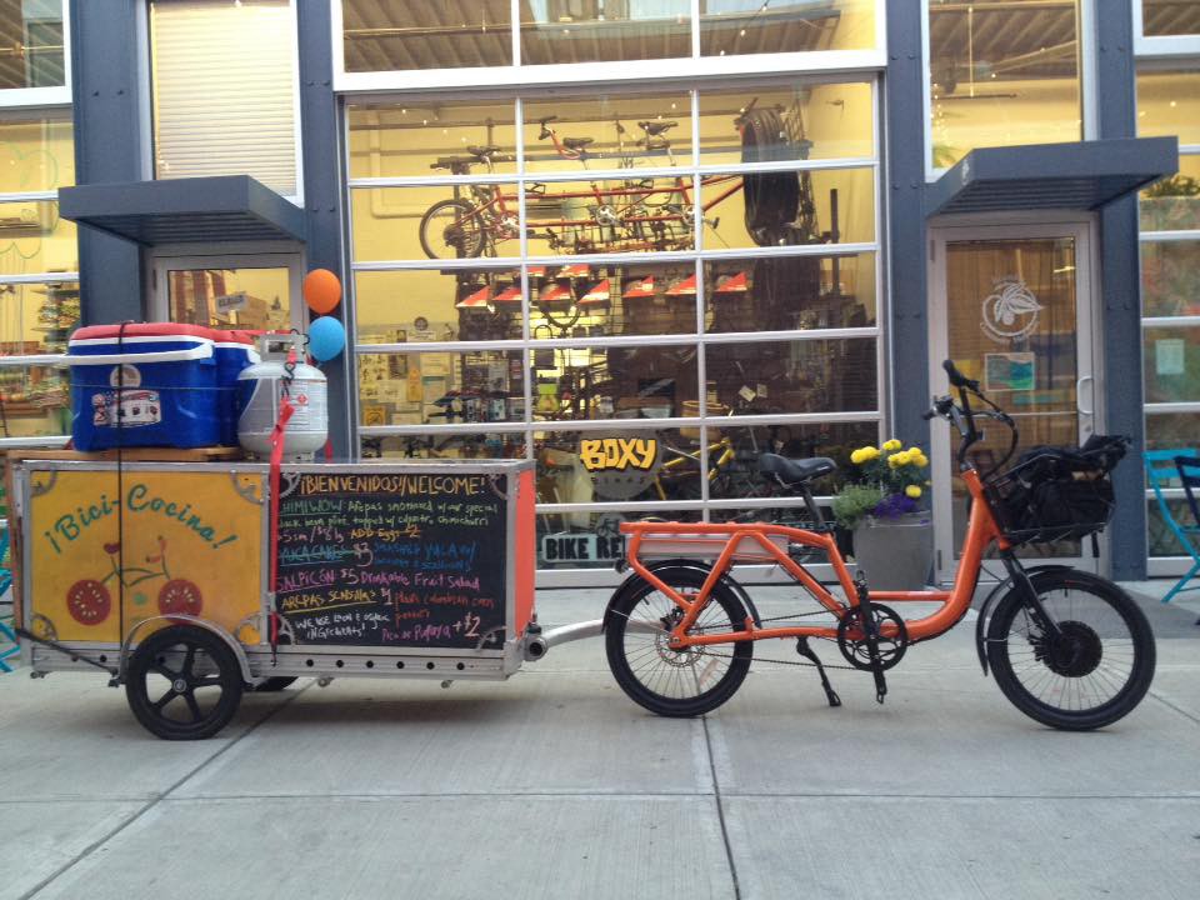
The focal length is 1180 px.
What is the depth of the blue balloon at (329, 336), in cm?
866.4
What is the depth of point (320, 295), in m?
8.81
